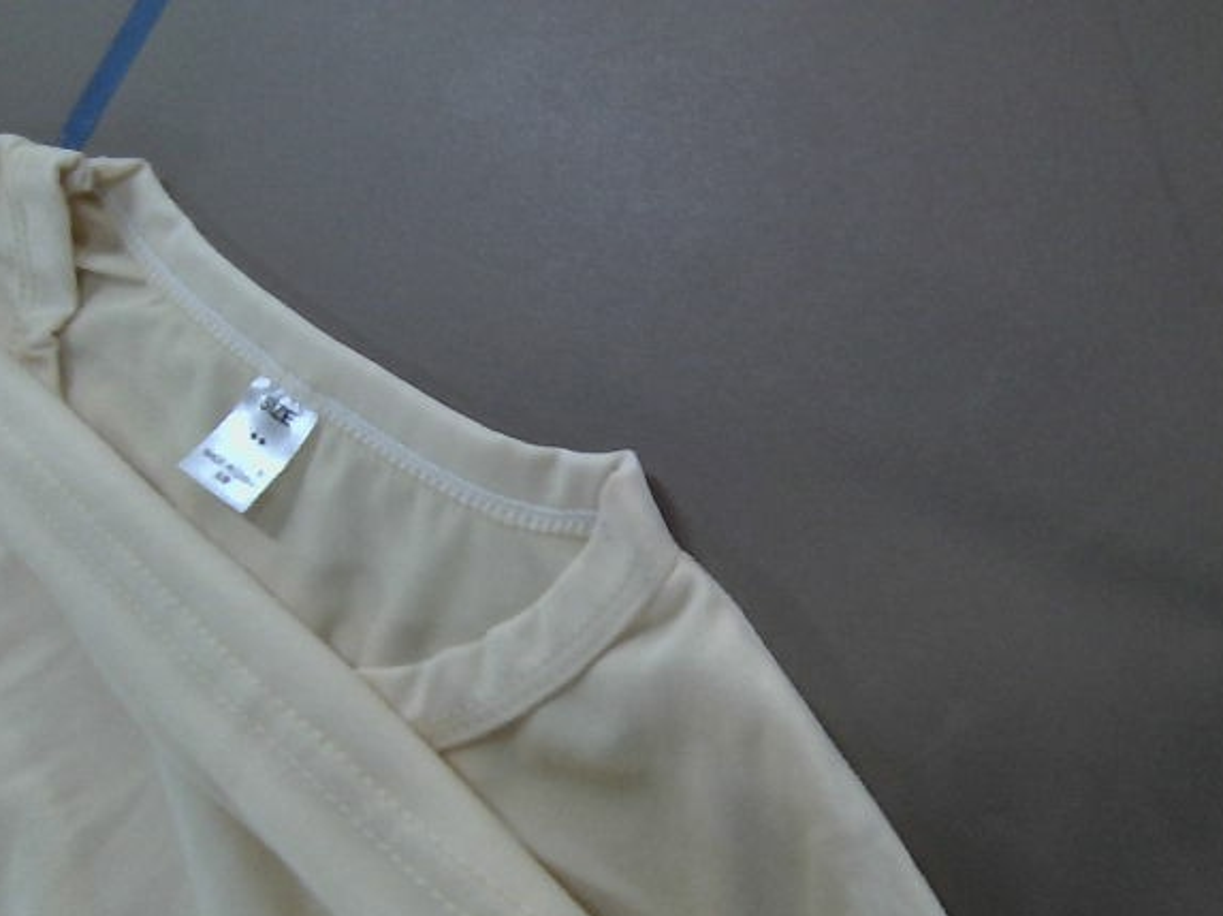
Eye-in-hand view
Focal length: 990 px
[INFO] the small white neck label longest visible dimension: 2.7 cm.
[INFO] straight-line distance the small white neck label near [269, 425] to the fabric near [410, 737]: 7.7 cm.
[INFO] sensor-to-fabric distance: 18.3 cm.
